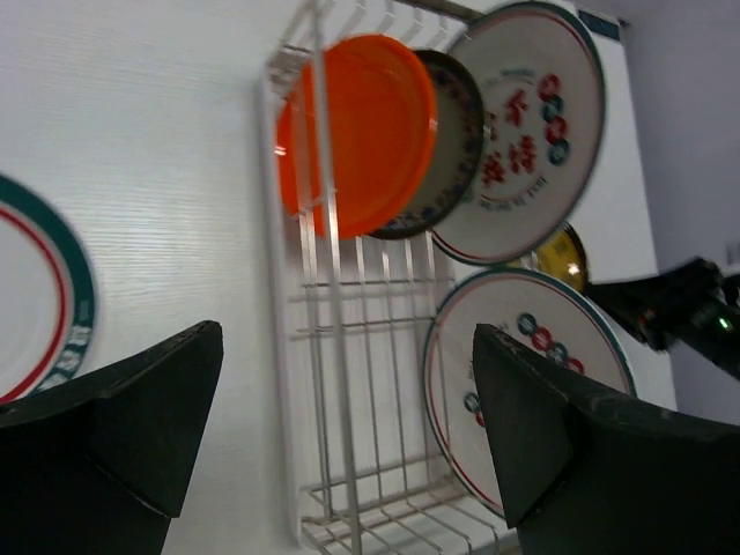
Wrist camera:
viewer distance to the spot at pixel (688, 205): 706 millimeters
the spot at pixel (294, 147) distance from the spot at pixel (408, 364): 236 millimeters
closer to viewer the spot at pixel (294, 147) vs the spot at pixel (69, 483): the spot at pixel (69, 483)
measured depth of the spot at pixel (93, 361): 334 millimeters
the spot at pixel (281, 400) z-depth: 401 millimeters
